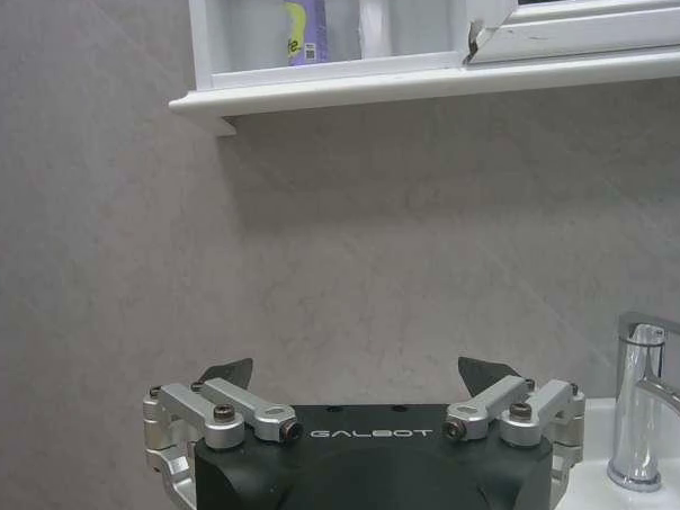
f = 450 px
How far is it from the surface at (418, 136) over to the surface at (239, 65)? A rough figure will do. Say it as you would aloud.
Nine inches.
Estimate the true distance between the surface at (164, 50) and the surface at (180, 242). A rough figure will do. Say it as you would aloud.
Ten inches.
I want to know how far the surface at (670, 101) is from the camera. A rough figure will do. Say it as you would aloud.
Twenty-one inches.
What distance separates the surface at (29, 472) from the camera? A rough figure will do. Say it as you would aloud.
Twenty-four inches.
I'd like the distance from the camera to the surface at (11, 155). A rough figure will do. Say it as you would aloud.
Twenty-three inches.
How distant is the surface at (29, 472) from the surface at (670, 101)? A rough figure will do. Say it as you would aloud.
Thirty-eight inches.
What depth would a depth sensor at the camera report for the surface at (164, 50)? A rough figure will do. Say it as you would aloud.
Twenty-two inches.
